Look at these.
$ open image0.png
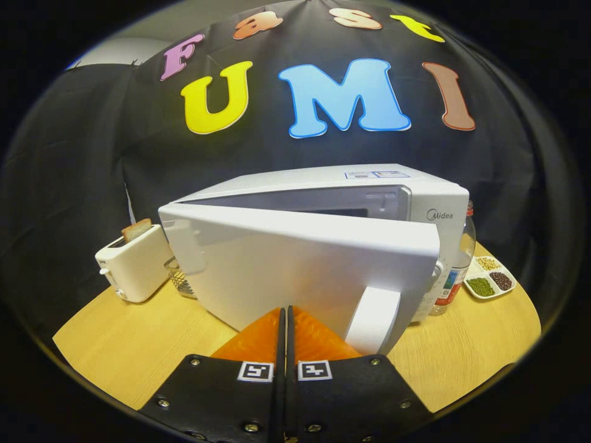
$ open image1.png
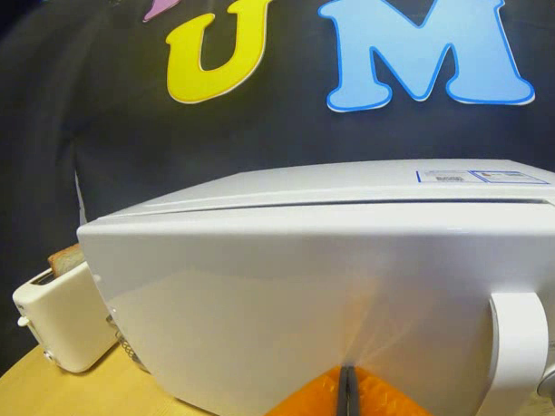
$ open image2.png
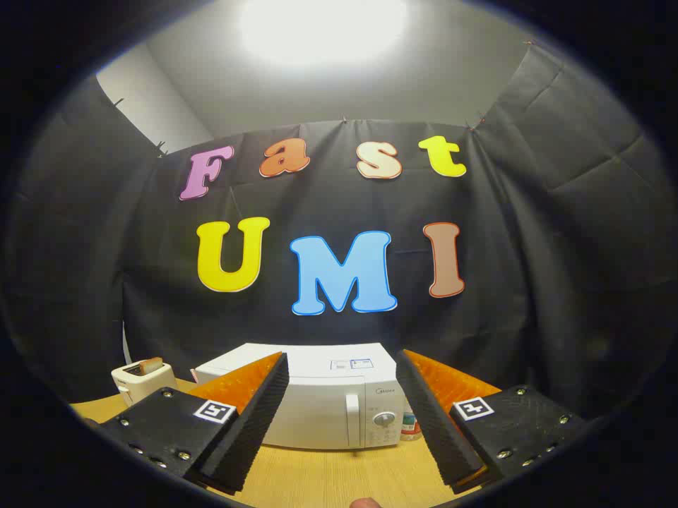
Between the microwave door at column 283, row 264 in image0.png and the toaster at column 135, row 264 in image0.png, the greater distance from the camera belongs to the toaster.
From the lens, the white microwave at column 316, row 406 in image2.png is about 30.6 centimeters away.
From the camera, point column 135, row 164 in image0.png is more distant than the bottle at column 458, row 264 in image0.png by 48.5 centimeters.
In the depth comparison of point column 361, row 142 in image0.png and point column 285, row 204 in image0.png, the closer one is point column 285, row 204 in image0.png.
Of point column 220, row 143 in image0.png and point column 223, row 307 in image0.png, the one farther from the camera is point column 220, row 143 in image0.png.
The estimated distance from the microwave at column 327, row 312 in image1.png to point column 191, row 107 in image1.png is 64.6 centimeters.
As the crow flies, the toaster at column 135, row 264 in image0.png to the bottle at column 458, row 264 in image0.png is 64.0 centimeters.
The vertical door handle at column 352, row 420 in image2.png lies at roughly 29.5 centimeters from the camera.
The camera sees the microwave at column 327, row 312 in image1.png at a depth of 11.8 centimeters.
